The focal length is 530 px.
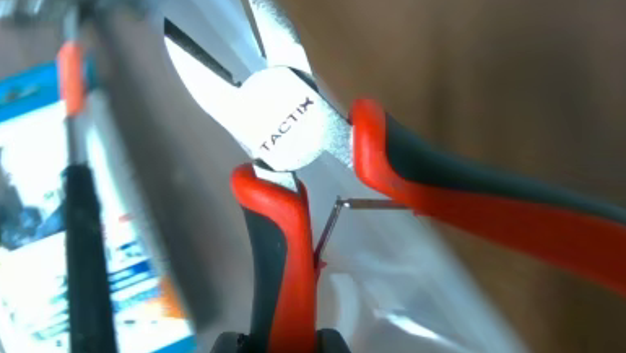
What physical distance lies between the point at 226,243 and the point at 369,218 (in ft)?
0.239

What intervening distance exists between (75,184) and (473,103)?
201mm

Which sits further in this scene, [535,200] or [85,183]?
[85,183]

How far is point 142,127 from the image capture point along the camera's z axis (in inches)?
9.78

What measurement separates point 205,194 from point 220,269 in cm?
3.7

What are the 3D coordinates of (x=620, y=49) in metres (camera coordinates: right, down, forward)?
(0.168, -0.070, 0.304)

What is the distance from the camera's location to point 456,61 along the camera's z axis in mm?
284

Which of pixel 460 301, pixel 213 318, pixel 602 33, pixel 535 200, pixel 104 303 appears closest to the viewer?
pixel 535 200

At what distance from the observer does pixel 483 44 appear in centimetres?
28.7

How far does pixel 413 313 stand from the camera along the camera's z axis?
0.897ft

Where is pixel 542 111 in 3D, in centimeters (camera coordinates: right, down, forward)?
(12.2, -3.5, 29.2)

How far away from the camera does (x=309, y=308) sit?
0.281 feet

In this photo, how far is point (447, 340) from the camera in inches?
10.88

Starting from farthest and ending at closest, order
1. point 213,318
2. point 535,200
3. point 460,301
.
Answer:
point 460,301, point 213,318, point 535,200

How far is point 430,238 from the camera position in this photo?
27.7cm

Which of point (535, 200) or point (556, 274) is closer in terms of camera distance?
point (535, 200)

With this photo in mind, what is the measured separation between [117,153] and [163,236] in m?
0.048

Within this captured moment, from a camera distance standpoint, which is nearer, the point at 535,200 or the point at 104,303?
the point at 535,200

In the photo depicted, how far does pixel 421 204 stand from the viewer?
0.265ft

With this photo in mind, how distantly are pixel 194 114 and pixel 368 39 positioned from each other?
0.318 feet

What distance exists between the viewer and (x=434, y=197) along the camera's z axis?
80mm

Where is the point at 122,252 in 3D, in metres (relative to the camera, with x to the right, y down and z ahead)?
(-0.080, 0.032, 0.216)

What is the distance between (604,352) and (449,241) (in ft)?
0.349
